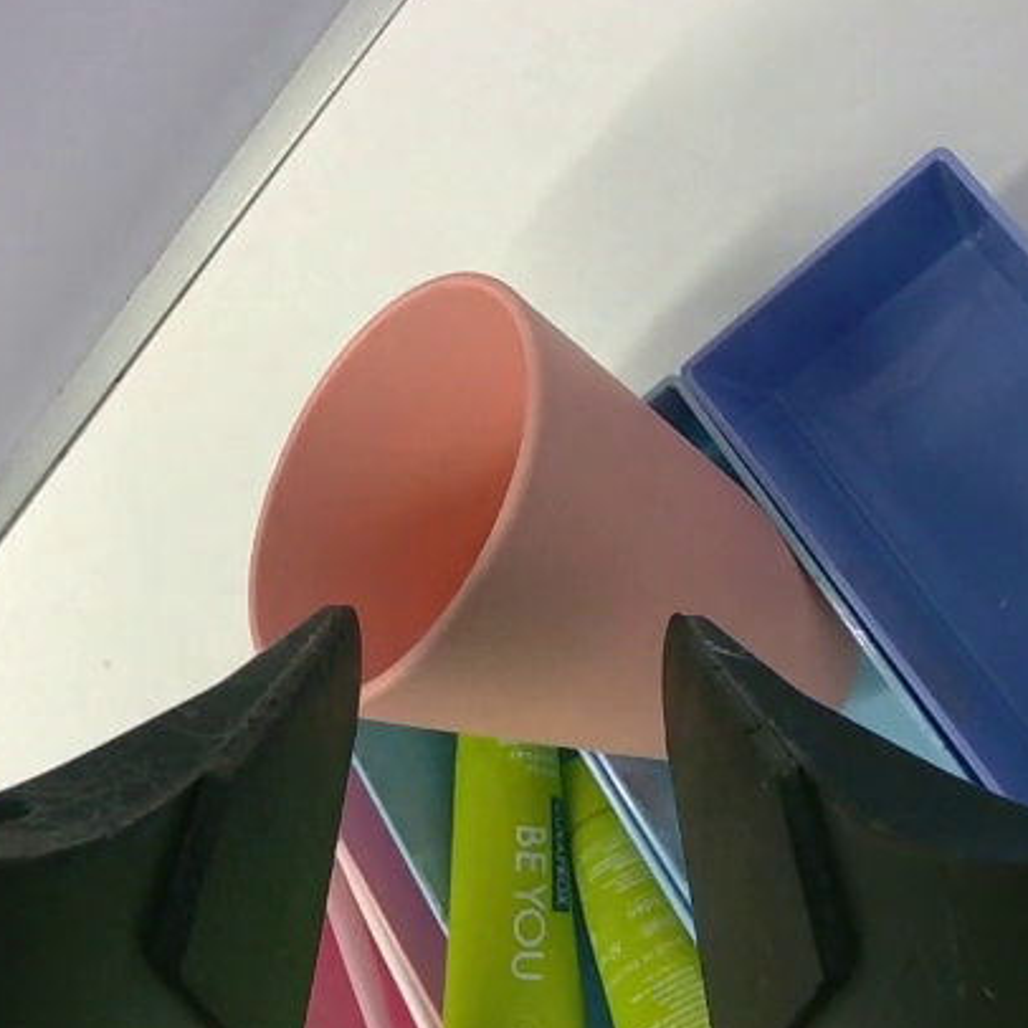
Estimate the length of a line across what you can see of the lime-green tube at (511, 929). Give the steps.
Real span ≈ 3.4 cm
Opposite edges: (451, 929), (573, 929)
Apparent span = 573 − 451 = 122 px
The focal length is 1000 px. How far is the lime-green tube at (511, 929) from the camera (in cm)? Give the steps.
Distance from the camera = focal length × real span / apparent span = 1000 × 3.4 / 122 = 27.9 cm
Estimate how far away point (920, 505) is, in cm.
27.6
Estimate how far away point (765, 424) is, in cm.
27.6
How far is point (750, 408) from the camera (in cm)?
27.3
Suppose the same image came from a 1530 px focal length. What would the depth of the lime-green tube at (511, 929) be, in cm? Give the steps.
Distance from the camera = focal length × real span / apparent span = 1530 × 3.4 / 122 = 42.6 cm
